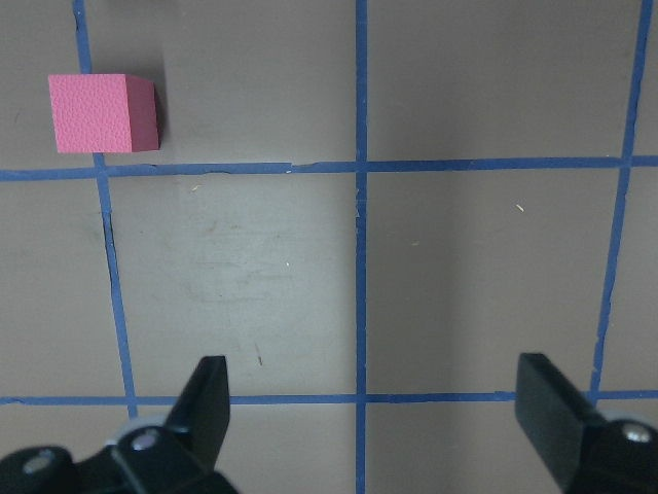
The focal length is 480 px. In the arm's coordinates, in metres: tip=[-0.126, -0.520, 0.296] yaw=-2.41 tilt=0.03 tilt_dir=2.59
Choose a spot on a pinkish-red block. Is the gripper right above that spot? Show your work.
Pinkish-red block: at (104, 112)
Where the gripper would land: (354, 212)
Offset right in the image ≈ -0.192 m
Offset up in the image ≈ 0.093 m
Image right, in the arm's axes = (cos(yaw), sin(yaw)) = (cos(-2.41), sin(-2.41)) = (-0.744, -0.668)
Image up, in the arm's axes = (-sin(yaw), cos(yaw)) = (0.668, -0.744)
Move = offset right * image right + offset up * image up = -0.192 * (-0.744, -0.668) + 0.093 * (0.668, -0.744) = (0.205, 0.059) m
New position = tip + move = (-0.126, -0.520) + (0.205, 0.059) = (0.079, -0.461) m
Distance to move = sqrt(0.205^2 + 0.059^2) = 0.213 m
Lined up (within 0.02 m)? 0.213 >= 0.02, so no
